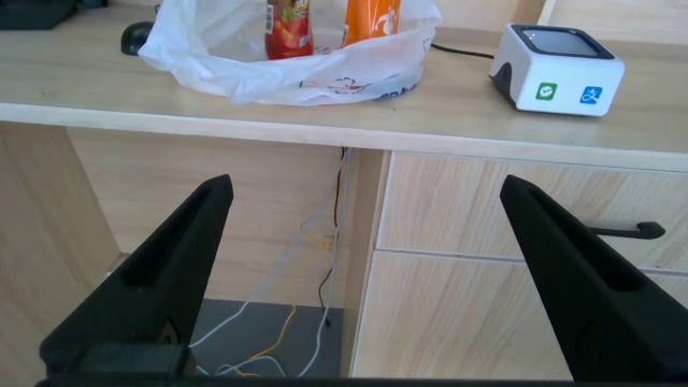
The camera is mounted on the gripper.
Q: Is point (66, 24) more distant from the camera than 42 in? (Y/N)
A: N
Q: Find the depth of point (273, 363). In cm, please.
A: 113 cm
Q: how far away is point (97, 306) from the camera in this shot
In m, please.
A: 0.07 m
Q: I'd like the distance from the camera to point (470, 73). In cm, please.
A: 48 cm
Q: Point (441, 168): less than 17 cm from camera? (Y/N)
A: N
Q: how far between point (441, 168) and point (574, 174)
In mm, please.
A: 131 mm
